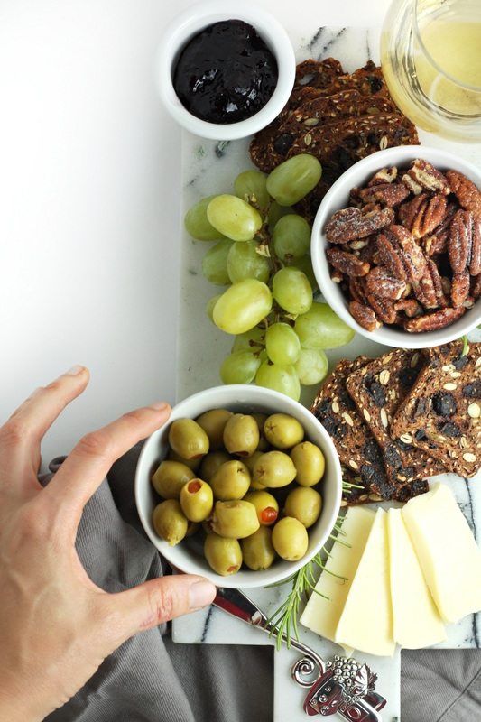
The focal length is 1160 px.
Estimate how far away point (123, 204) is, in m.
0.659
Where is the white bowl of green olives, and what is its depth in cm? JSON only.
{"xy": [238, 485], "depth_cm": 55.9}
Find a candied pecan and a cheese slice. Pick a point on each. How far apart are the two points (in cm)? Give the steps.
Candied pecan: pixel (356, 224), depth ≈ 57.2 cm
Cheese slice: pixel (339, 566), depth ≈ 63.5 cm
Difference in the image plane ≈ 18.0 cm
Depth difference = 63.5 - 57.2 = 6.3 cm
Straight-line distance = √(difference in the image plane² + depth difference²) = √(18.0² + 6.3²) = 19.1 cm
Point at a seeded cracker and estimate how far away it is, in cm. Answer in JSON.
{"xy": [382, 410], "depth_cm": 62.7}
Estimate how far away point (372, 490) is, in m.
0.631
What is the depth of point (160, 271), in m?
0.659
